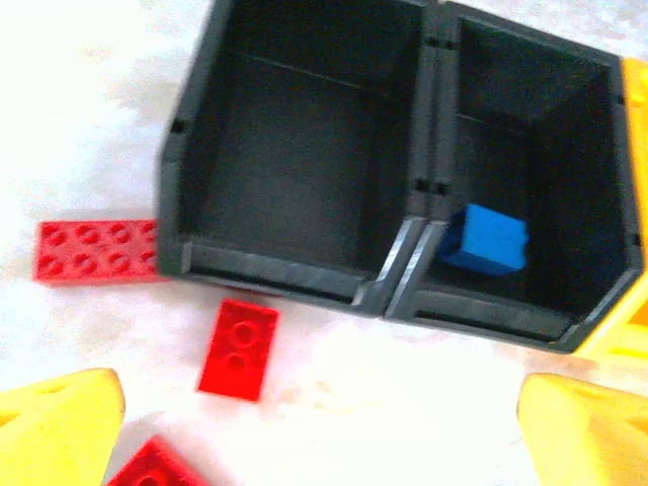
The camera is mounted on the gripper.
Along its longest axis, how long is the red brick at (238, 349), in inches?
1.9 in
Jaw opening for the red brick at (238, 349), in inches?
1.2 in
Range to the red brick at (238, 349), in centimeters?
20.6 cm
